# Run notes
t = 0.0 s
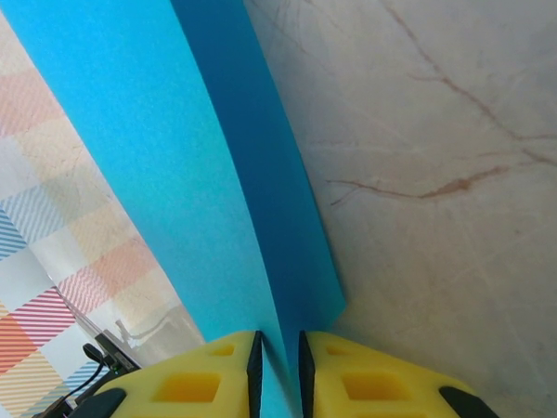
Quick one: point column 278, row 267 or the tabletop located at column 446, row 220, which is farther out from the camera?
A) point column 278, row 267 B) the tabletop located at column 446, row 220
A) point column 278, row 267
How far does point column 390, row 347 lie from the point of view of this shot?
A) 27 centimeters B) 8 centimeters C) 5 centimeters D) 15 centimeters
B) 8 centimeters
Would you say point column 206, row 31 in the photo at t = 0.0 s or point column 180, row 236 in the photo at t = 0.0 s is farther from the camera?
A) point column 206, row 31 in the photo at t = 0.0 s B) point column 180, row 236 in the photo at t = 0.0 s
B) point column 180, row 236 in the photo at t = 0.0 s
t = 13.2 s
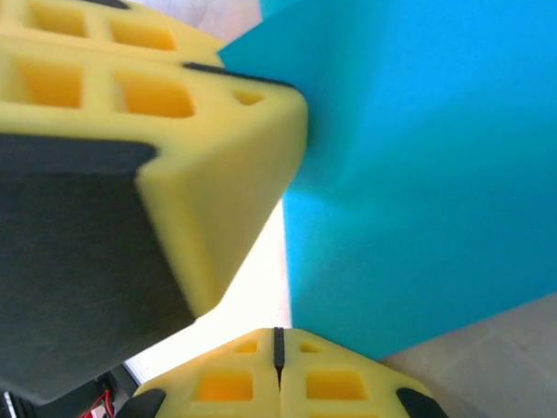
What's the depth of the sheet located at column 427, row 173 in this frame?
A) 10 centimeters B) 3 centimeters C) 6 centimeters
C) 6 centimeters
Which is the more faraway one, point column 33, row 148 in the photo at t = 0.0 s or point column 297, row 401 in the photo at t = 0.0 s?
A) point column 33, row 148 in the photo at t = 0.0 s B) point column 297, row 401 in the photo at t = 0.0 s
A) point column 33, row 148 in the photo at t = 0.0 s
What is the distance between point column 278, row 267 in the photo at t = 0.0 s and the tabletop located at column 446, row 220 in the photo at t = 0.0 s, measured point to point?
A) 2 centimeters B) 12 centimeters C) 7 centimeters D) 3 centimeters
D) 3 centimeters
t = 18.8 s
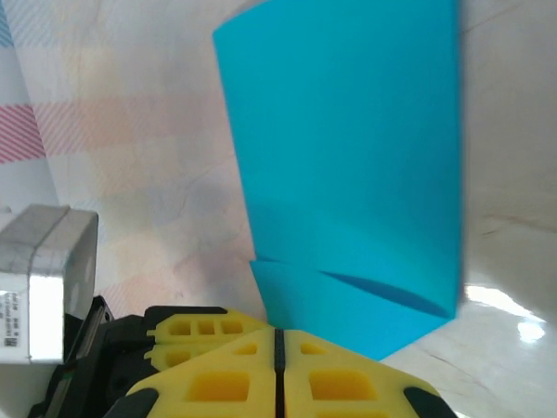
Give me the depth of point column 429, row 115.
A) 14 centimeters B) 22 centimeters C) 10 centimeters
C) 10 centimeters
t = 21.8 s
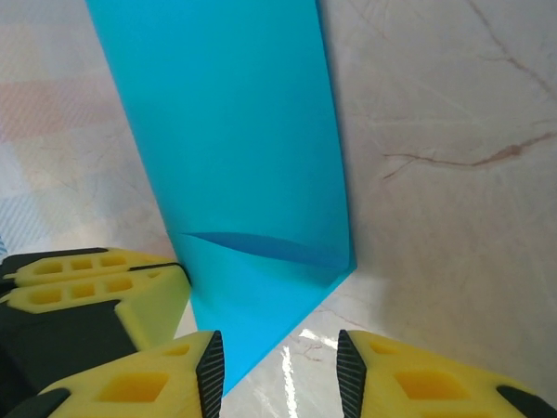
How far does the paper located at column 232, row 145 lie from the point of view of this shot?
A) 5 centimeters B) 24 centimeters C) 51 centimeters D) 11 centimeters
D) 11 centimeters
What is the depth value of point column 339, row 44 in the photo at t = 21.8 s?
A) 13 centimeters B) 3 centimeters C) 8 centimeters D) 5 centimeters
C) 8 centimeters
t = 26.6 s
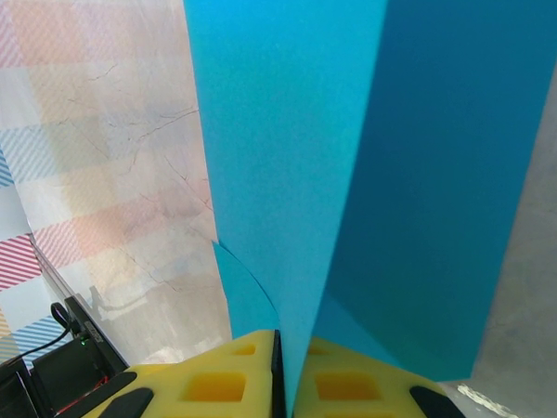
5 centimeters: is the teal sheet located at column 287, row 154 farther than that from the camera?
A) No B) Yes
B) Yes
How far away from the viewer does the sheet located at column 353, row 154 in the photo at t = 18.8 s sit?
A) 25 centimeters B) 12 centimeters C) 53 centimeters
B) 12 centimeters
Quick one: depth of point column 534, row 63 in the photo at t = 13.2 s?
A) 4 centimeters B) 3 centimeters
A) 4 centimeters
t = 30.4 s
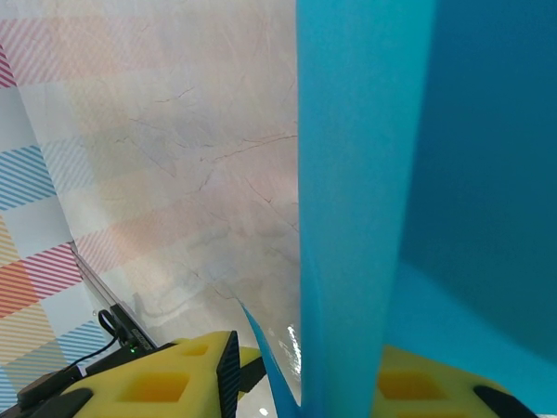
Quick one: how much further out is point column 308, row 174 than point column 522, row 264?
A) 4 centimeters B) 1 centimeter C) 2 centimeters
A) 4 centimeters
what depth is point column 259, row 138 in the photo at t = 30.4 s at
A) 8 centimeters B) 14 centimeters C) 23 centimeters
B) 14 centimeters
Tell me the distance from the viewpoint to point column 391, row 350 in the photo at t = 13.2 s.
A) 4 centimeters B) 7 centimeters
B) 7 centimeters
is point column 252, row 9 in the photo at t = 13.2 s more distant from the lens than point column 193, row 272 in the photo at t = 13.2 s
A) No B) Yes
B) Yes
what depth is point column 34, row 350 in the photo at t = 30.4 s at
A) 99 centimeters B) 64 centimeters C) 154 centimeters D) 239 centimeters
B) 64 centimeters
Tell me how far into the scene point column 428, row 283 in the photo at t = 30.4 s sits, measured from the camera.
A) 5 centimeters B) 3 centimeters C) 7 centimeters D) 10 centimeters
D) 10 centimeters
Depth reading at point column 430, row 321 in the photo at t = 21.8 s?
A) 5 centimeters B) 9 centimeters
B) 9 centimeters
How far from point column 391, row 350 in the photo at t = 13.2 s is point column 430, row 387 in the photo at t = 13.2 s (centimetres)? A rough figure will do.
1 centimeter.
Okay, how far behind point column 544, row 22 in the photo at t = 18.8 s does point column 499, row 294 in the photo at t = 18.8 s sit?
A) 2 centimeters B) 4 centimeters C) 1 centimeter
A) 2 centimeters
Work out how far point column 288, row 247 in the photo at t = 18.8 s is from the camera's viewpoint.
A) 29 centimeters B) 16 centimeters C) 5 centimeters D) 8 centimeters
B) 16 centimeters
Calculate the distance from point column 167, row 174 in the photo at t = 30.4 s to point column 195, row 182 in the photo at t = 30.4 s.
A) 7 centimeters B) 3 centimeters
B) 3 centimeters
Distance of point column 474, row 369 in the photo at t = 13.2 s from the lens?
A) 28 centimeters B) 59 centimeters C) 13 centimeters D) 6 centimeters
D) 6 centimeters
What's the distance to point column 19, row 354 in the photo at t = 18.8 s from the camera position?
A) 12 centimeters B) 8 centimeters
A) 12 centimeters
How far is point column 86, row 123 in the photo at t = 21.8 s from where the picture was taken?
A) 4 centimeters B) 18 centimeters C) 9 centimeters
B) 18 centimeters
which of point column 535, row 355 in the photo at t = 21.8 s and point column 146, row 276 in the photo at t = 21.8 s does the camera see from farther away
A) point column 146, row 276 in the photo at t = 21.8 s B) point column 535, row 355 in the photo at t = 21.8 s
A) point column 146, row 276 in the photo at t = 21.8 s
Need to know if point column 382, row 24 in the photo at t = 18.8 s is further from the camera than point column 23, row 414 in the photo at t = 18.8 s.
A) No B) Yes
A) No
